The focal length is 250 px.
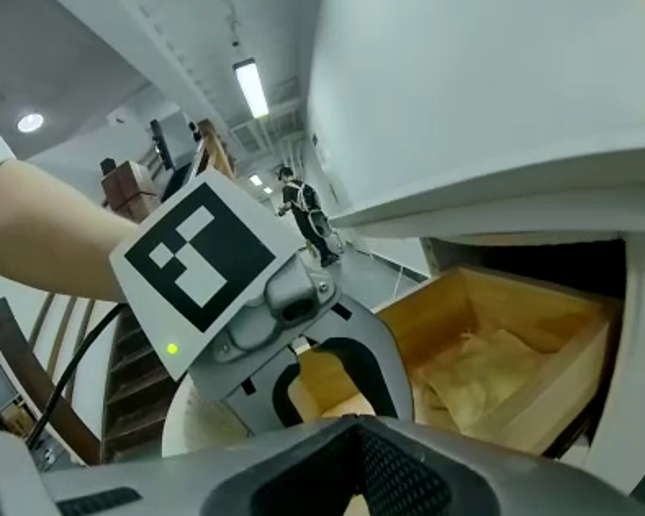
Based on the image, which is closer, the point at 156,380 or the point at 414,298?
the point at 414,298

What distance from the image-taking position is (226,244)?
4.69 inches

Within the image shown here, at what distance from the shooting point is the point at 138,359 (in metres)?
1.585

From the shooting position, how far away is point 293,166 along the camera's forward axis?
509.2 cm

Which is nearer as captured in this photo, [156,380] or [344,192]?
[156,380]

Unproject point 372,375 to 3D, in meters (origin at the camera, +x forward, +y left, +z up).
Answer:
(0.152, -0.033, -0.079)

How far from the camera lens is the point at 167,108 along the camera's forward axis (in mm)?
4490

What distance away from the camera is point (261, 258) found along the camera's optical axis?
0.123 meters

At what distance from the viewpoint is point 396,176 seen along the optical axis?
1582mm

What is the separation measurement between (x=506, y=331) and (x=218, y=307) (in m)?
0.326

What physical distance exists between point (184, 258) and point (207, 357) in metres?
0.057

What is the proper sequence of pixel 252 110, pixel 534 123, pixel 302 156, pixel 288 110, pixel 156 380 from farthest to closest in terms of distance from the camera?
pixel 302 156 → pixel 288 110 → pixel 252 110 → pixel 156 380 → pixel 534 123

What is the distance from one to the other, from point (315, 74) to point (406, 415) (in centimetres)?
295.0

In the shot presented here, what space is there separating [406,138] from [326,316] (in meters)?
1.364

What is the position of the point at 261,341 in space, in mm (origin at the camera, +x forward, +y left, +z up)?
(128, 34, -44)

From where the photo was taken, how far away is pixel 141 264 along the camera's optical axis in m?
0.107

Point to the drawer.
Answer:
(552, 364)

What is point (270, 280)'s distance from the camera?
0.125 meters
